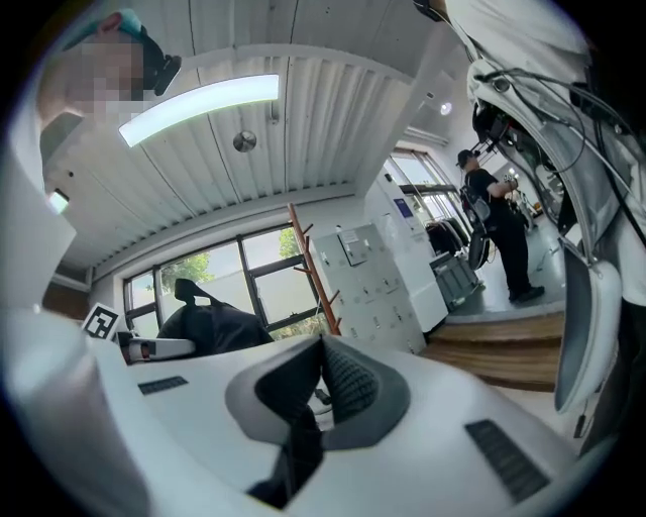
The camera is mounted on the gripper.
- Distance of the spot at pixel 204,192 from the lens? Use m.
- Around 1.60 m.
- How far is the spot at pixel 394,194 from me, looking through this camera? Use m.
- Depth: 3.00 m.
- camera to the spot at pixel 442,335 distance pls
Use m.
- The camera is 1.43 m from the spot at pixel 442,335.
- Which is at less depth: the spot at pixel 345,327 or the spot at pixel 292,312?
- The spot at pixel 345,327, it seems.
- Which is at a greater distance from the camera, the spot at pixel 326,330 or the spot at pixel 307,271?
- The spot at pixel 326,330 is more distant.
